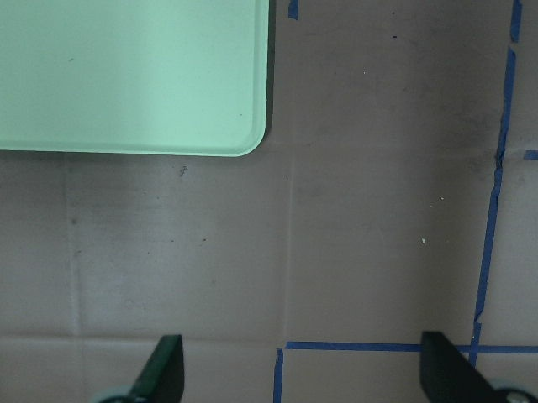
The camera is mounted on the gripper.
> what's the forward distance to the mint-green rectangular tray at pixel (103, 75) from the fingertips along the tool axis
27.4 cm
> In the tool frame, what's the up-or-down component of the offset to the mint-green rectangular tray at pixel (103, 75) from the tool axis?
up 16.2 cm
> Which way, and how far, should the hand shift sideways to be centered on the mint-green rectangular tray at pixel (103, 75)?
left 19.0 cm
